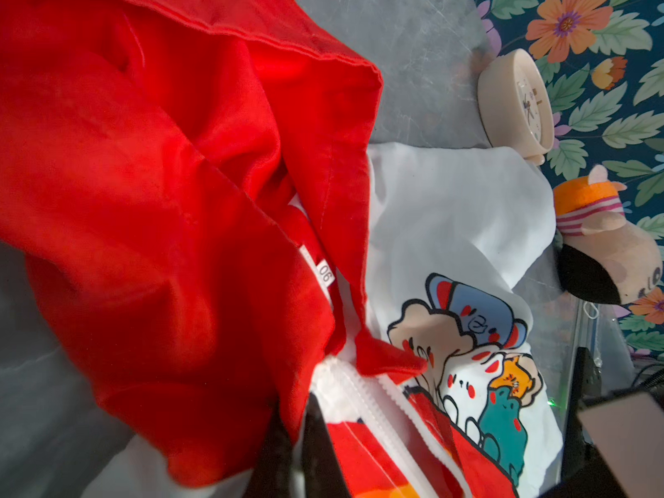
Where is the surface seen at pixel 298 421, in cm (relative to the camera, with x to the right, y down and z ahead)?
(-1.0, 4.7, 8.0)

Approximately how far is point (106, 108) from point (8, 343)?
0.082 meters

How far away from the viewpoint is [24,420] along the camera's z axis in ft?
0.275

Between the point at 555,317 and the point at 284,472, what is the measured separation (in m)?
0.472

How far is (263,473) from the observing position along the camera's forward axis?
6.2 cm

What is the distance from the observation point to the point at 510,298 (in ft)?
0.679

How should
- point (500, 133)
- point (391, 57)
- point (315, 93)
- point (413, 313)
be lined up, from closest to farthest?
point (315, 93)
point (413, 313)
point (391, 57)
point (500, 133)

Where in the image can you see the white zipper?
(365, 405)

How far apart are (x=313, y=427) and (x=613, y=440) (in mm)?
95

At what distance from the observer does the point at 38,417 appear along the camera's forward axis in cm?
8.6

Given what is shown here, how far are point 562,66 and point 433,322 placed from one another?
485 mm

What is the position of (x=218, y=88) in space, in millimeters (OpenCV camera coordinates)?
(-45, -59, 105)

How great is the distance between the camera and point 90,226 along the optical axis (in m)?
0.073

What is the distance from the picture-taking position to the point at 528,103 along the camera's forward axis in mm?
374

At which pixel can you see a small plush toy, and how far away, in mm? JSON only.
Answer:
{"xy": [606, 250], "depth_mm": 415}

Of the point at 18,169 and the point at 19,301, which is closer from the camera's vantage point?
the point at 18,169

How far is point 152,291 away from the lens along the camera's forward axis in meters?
0.085

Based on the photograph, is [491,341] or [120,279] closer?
[120,279]

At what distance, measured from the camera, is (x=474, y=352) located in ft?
0.658
